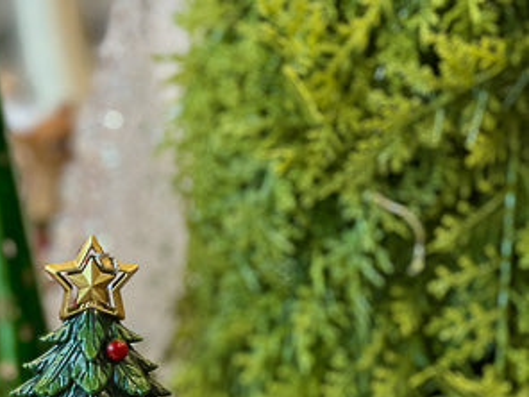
To grasp the gold star tree topper, the gripper must open about 2.9 cm.
From the viewpoint of this photo, the gold star tree topper is 84.1 cm away.
